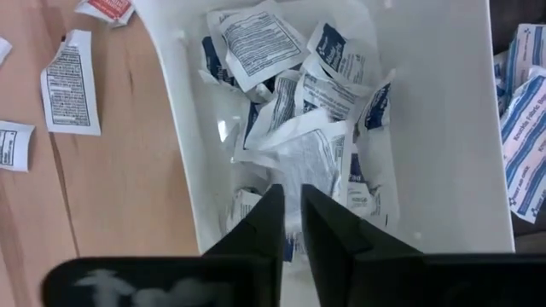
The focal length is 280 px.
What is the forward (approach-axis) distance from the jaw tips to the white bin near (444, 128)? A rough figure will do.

Around 0.04 m to go.

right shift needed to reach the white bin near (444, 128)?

yes

